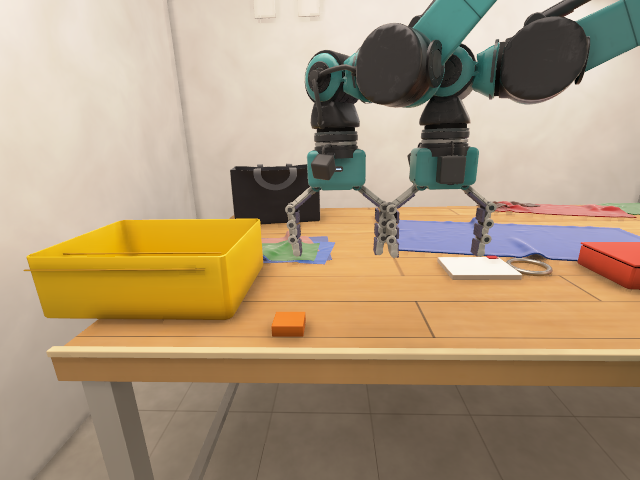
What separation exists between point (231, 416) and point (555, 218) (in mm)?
1530

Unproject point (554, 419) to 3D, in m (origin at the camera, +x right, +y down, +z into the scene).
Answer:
(0.915, 0.700, 1.277)

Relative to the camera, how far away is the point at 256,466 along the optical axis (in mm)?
1120

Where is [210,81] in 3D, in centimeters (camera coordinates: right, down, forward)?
(-71.3, -103.2, 213.2)

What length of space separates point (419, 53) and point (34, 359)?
1.438 metres

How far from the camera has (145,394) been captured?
4.759ft

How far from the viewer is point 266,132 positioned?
2.212m

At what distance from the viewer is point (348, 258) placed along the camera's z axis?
0.928 meters

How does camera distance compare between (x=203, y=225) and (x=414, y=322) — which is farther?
(x=203, y=225)

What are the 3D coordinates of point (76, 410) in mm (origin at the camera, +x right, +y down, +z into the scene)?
(-951, 666, 1278)

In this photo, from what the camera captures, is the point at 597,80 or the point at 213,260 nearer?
the point at 213,260

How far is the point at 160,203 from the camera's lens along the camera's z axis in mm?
1911

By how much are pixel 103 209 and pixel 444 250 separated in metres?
1.410

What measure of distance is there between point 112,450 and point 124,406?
0.088 meters

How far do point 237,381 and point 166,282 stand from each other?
0.734 feet

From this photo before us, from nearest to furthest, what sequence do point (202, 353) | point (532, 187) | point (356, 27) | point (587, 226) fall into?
point (202, 353)
point (587, 226)
point (356, 27)
point (532, 187)

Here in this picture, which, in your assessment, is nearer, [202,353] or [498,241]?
[202,353]

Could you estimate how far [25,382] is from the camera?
1.069 metres

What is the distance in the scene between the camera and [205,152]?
226.8 centimetres

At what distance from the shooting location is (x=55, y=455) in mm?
1176

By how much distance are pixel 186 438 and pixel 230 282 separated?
0.970 m

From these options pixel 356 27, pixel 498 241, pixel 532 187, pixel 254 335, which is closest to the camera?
pixel 254 335

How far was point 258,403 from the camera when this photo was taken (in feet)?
4.551
